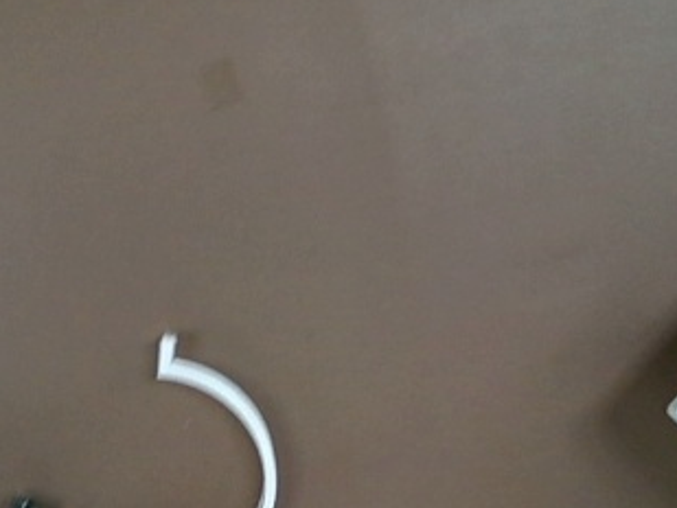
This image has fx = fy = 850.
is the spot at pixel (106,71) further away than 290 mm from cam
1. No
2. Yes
2
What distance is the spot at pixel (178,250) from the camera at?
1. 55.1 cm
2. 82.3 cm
1
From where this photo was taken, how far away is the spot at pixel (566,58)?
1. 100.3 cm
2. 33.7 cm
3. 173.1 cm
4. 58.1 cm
4
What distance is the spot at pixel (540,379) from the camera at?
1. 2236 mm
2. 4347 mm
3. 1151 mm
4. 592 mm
4
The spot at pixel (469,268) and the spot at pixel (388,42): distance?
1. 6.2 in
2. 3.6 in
1
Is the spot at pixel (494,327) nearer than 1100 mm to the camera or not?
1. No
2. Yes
2
